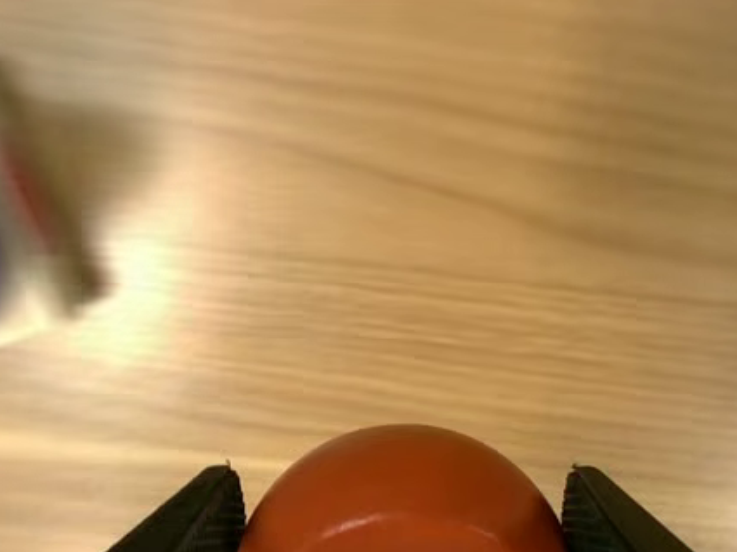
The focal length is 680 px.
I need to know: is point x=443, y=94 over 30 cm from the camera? Nope.
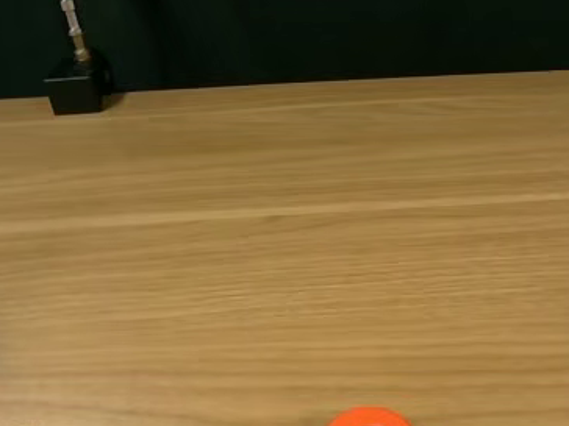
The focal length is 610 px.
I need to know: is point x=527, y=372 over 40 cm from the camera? Nope.
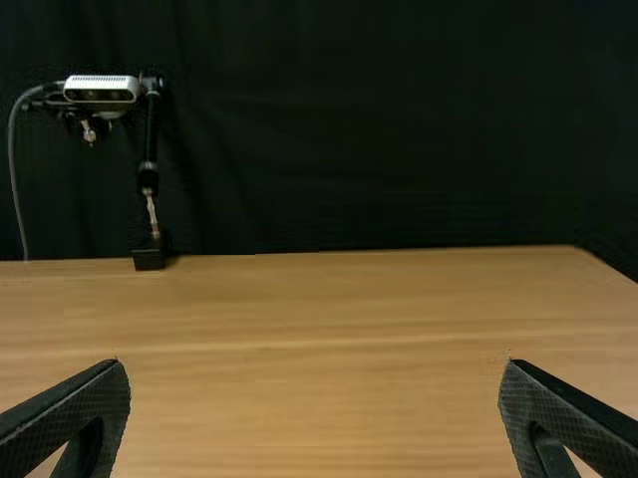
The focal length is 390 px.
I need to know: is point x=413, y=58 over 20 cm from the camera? Yep.
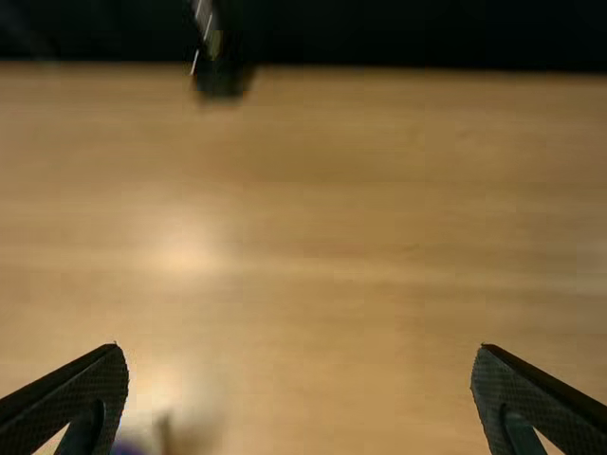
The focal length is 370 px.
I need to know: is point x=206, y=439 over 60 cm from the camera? Nope.
